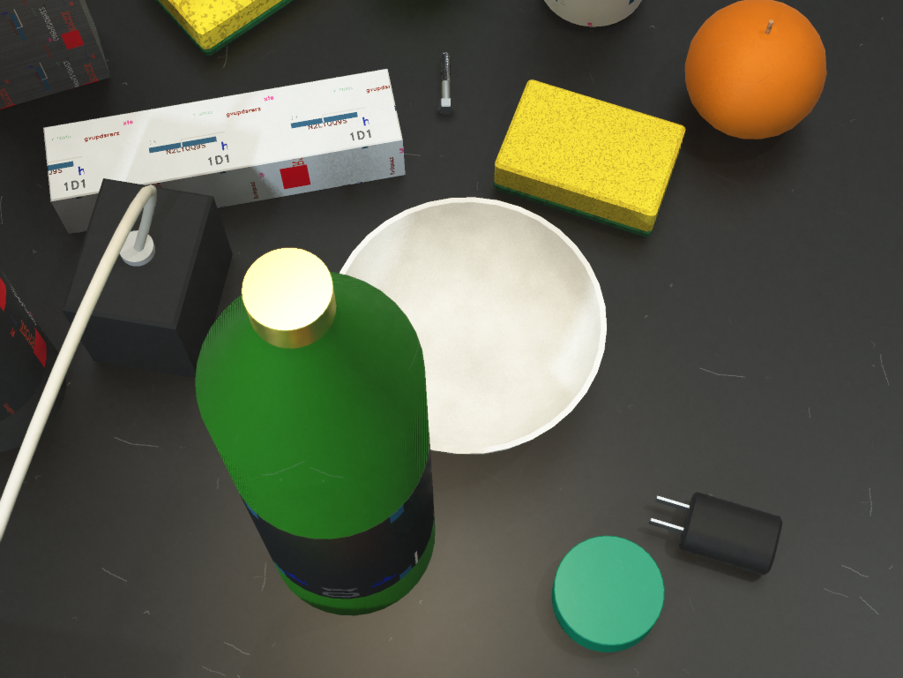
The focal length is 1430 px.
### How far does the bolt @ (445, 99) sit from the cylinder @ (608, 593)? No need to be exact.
Roughly 31 centimeters

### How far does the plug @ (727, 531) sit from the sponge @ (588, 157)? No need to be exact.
Roughly 23 centimeters

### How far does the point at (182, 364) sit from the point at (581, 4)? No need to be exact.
Roughly 32 centimeters

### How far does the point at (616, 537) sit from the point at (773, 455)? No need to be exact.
Roughly 10 centimeters

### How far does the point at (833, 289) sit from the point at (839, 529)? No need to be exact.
Roughly 14 centimeters

